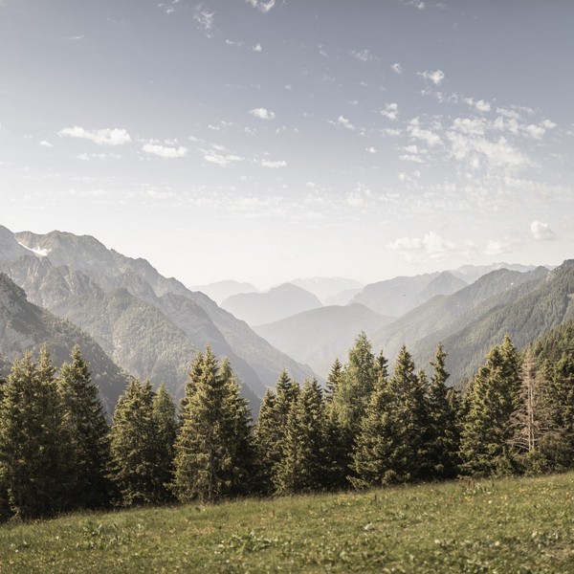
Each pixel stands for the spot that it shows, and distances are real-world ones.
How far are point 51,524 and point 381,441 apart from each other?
23.3 m

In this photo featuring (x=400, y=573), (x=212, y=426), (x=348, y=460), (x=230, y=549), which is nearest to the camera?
(x=400, y=573)

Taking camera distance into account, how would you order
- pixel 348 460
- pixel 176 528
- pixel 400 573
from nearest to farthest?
pixel 400 573
pixel 176 528
pixel 348 460

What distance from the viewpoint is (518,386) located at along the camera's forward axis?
126 feet

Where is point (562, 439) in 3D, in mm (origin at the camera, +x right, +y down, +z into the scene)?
(24592, 13643, 38625)

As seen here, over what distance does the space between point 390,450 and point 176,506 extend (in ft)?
55.6

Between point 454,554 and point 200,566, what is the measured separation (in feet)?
28.3

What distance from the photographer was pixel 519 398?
121 ft

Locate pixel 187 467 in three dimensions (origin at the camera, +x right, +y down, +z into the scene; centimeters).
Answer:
(-759, 1381, 3309)

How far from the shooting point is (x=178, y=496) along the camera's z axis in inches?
1330

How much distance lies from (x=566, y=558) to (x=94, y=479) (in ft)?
111

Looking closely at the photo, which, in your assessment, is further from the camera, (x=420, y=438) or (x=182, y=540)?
(x=420, y=438)

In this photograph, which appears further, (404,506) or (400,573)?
(404,506)

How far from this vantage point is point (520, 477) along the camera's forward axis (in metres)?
29.8

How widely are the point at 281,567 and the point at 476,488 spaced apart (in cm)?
1429

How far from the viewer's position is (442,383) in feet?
132

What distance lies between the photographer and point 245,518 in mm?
21641

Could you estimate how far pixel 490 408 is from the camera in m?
37.2

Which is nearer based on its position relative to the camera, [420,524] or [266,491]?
[420,524]

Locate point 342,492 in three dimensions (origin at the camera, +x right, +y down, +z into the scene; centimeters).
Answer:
(390, 1430, 3011)

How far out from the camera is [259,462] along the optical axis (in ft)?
122

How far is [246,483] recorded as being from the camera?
1340 inches

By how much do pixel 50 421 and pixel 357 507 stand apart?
2279cm
